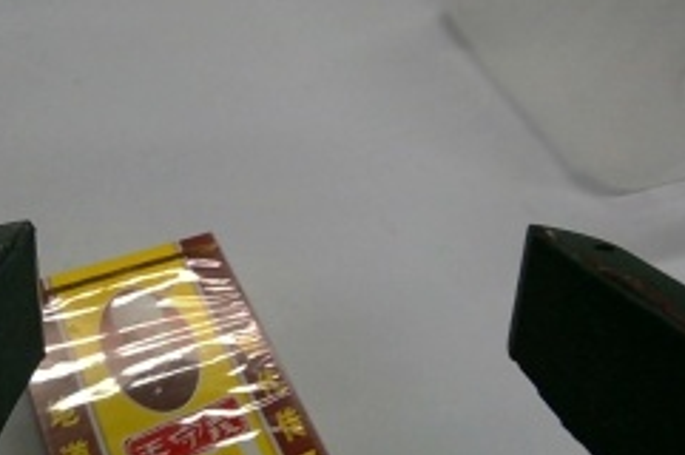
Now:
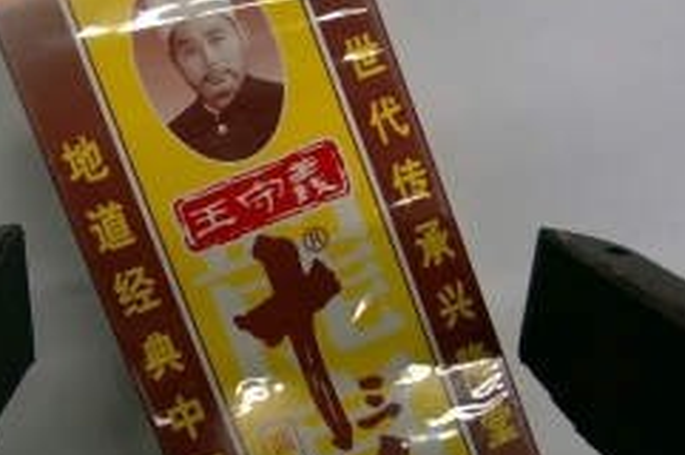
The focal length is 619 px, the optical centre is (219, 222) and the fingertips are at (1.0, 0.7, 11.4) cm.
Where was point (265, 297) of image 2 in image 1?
out of view
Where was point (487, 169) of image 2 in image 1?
[345, 414]
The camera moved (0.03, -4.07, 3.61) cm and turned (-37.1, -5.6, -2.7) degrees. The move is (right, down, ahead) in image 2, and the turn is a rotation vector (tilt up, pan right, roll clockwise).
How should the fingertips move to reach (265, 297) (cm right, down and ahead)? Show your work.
Match in image 1: out of view, so can't triangulate
Depth by eye ≈ 9.8 cm
Right of the camera = (x - centre x) · depth / focal length = (265 - 219) · 9.8 / 619 = 0.7 cm
Down from the camera = (y - centre y) · depth / focal length = (297 - 222) · 9.8 / 619 = 1.2 cm
Offset = (right, down, depth) - fingertips = (0.7, 1.2, 9.8) - (1.0, 0.7, 11.4) = (-0.3, 0.5, -1.6) cm
Between the fingers? yes
